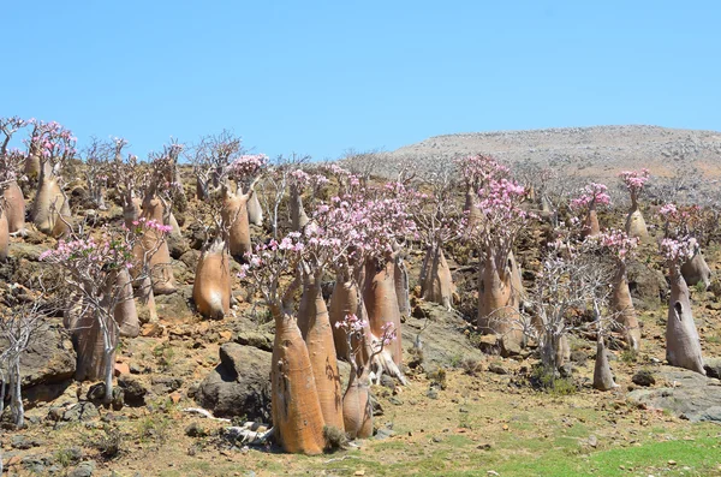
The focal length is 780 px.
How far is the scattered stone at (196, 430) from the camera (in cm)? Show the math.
Opposite edges: (185, 433), (207, 433)
Real size ~ 30.0 cm
Size in pixels = 207 - 185 = 22 px
Distance = focal length * real size / size in pixels = 780 * 30.0 / 22 = 1063.6 cm
